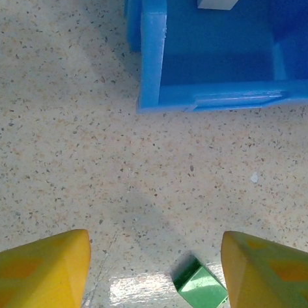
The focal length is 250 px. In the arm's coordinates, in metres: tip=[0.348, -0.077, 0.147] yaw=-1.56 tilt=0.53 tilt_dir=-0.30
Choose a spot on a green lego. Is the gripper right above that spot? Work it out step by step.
Green lego: pixel (199, 285)
Going straight down, the gripper lands at: (129, 194)
Gap right in the image ≈ 0.060 m
Gap up in the image ≈ -0.080 m
Image right, in the arm's axes = (cos(yaw), sin(yaw)) = (cos(-1.56), sin(-1.56)) = (0.011, -1.000)
Image up, in the arm's axes = (-sin(yaw), cos(yaw)) = (1.000, 0.011)
Move = gap right × image right + gap up × image up = 0.060 × (0.011, -1.000) + (-0.080) × (1.000, 0.011) = (-0.079, -0.061) m
Goal = tip + move = (0.348, -0.077) + (-0.079, -0.061) = (0.269, -0.138) m
Distance to move = √((-0.079)² + (-0.061)²) = 0.100 m
Lined up (within 0.02 m)? 0.100 ≥ 0.02, so no
